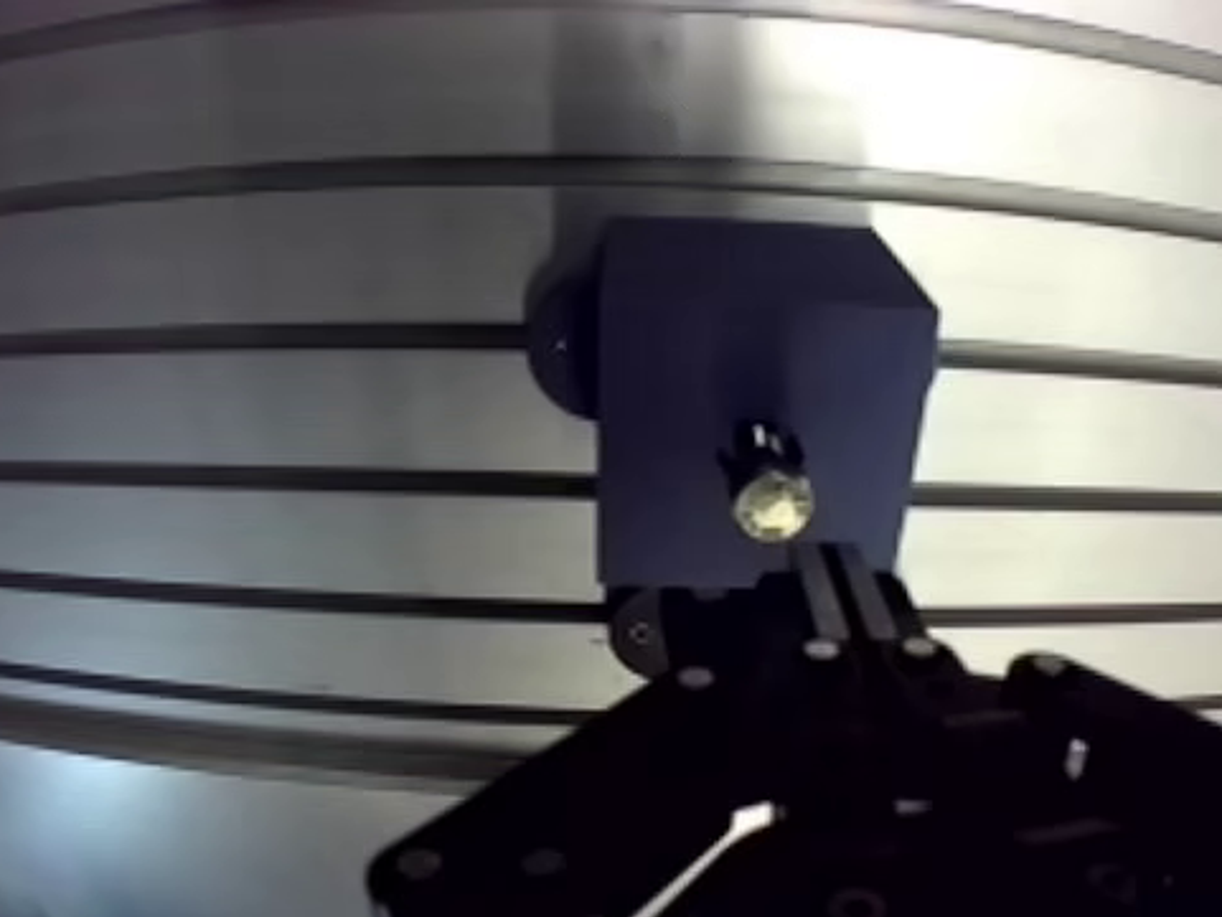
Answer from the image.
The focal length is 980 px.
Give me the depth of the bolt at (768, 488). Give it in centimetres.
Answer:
20.0 cm
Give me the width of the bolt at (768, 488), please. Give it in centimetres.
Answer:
1.6 cm
